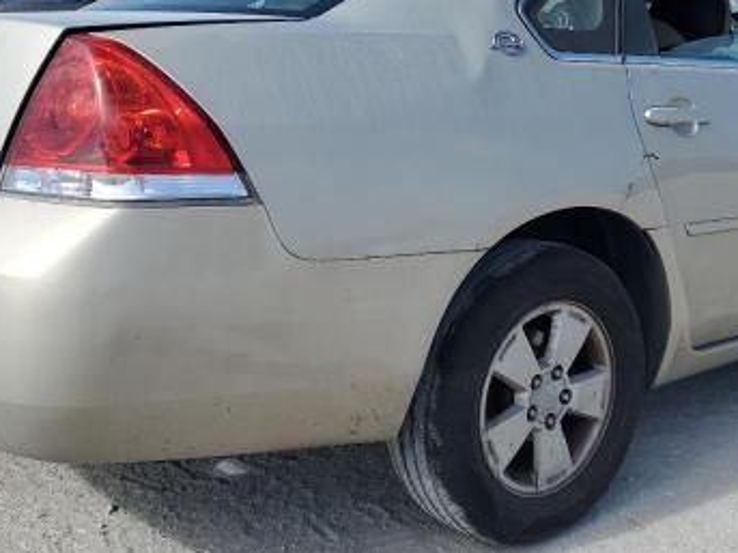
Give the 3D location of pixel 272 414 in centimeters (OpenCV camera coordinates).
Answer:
(-19, 27, 231)

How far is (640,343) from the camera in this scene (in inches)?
112

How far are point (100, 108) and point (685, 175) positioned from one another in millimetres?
1479

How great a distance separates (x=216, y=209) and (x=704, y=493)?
62.9 inches

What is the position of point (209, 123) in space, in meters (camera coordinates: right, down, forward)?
(-0.29, -0.28, 2.15)

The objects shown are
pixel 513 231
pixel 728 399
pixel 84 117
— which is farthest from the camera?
pixel 728 399

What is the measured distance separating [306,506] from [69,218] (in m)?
1.14

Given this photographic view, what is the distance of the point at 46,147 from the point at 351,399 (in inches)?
30.0

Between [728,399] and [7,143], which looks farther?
[728,399]

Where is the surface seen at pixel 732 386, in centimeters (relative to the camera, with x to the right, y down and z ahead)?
(122, 37, 382)

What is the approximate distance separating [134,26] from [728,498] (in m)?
1.88

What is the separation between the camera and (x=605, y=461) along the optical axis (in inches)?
112

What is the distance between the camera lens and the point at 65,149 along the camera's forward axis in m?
2.16

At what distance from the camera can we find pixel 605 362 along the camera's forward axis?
9.19ft

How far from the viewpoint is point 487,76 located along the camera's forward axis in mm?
2527

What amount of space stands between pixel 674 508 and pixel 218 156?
5.03 ft

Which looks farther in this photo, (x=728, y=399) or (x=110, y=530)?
(x=728, y=399)

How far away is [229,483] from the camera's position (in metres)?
3.07

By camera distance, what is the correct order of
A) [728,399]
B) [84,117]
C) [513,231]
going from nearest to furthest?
[84,117] < [513,231] < [728,399]

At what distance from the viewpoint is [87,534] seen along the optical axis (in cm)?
278

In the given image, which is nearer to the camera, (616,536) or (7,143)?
(7,143)

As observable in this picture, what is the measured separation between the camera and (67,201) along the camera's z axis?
2137 mm

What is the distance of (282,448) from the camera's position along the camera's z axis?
240 cm
